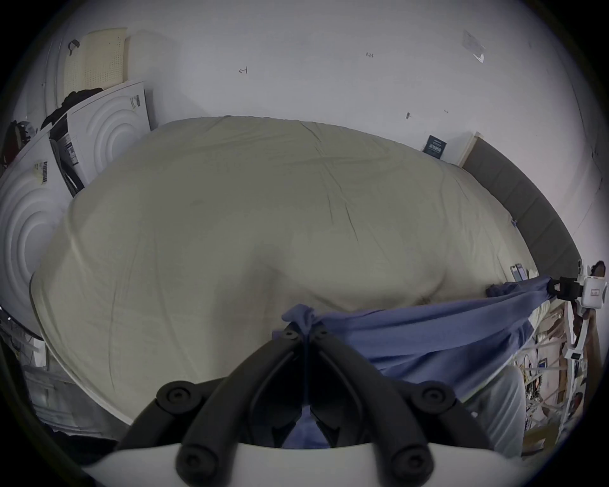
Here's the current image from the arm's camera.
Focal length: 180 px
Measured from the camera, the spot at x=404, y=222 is 36 centimeters away.
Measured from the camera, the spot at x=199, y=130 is 58 centimeters away.
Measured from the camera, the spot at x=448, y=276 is 29 centimeters away.
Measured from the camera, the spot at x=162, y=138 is 52 centimeters away.
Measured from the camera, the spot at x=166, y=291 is 20 centimeters away.
